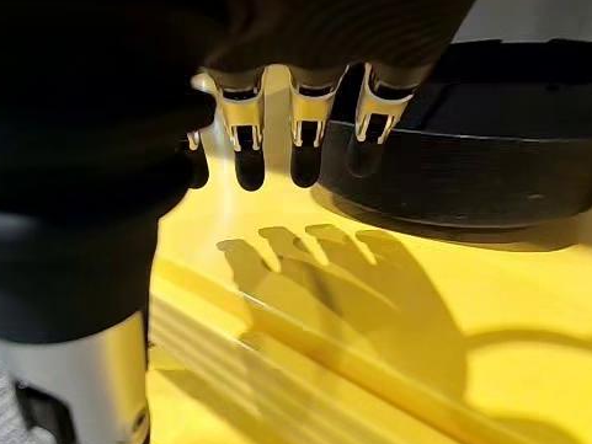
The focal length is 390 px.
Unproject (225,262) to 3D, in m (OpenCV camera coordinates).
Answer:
(-0.036, 0.021, 0.197)

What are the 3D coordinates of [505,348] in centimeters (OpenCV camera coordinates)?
(7.8, 4.7, 14.5)

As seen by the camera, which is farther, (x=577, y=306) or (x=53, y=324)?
(x=577, y=306)

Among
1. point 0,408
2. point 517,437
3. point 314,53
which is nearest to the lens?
point 314,53

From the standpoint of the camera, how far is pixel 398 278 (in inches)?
7.21

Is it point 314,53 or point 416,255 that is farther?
point 416,255

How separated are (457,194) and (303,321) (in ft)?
0.355

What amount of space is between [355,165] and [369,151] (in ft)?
0.034

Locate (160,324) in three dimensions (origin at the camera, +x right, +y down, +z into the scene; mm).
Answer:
(-69, 52, 192)

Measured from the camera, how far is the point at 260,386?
0.154 m

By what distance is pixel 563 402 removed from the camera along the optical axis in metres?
0.126

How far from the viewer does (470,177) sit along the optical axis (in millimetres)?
199

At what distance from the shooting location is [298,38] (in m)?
0.076

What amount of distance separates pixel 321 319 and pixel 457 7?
0.382ft

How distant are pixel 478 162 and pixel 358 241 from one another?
0.069 m

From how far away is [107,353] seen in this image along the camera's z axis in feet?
0.217

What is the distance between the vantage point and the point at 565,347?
0.144m

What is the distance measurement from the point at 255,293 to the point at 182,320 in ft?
0.117

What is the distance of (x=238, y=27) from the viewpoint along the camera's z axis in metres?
0.064

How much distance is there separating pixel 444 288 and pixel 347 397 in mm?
73

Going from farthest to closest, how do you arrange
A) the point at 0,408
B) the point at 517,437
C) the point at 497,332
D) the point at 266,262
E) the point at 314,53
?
the point at 0,408, the point at 266,262, the point at 497,332, the point at 517,437, the point at 314,53

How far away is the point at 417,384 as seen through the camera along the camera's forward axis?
0.434 feet

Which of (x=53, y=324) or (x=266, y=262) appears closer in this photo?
(x=53, y=324)
